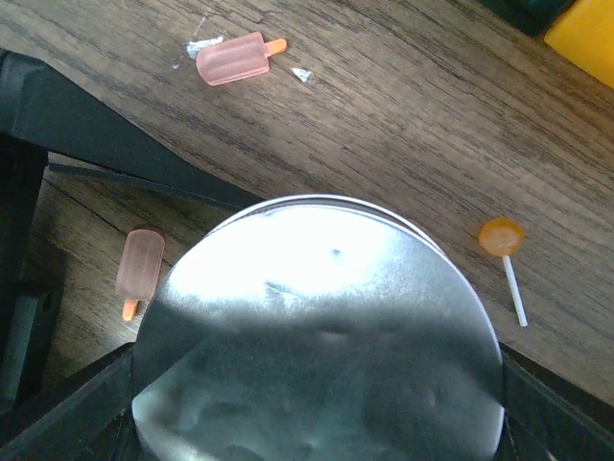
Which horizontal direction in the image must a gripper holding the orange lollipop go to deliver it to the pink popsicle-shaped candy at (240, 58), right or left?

Left

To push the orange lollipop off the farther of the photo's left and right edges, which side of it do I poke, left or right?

Right

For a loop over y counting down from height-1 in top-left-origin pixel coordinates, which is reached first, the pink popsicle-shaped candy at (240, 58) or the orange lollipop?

The orange lollipop

